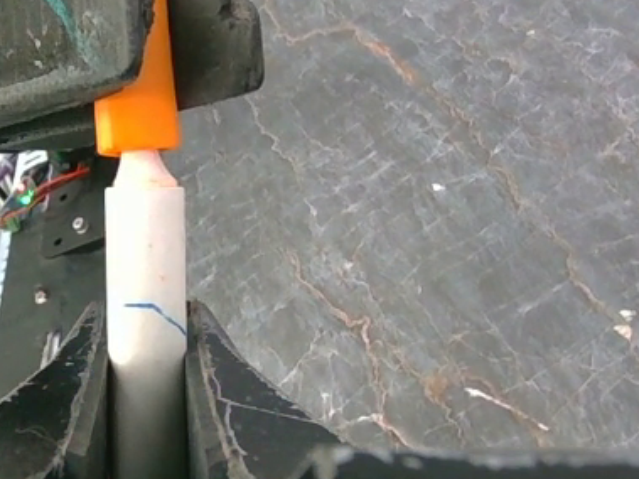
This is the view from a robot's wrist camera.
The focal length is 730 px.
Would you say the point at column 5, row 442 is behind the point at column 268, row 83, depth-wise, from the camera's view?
no

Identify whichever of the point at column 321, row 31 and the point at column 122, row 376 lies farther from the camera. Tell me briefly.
The point at column 321, row 31 sits farther back.

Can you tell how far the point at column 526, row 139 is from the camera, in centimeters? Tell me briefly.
The depth is 38.0 cm.

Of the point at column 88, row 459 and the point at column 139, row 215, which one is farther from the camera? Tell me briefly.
The farther one is the point at column 139, row 215.

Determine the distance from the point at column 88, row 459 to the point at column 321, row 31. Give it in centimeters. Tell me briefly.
My estimate is 44.6 cm.

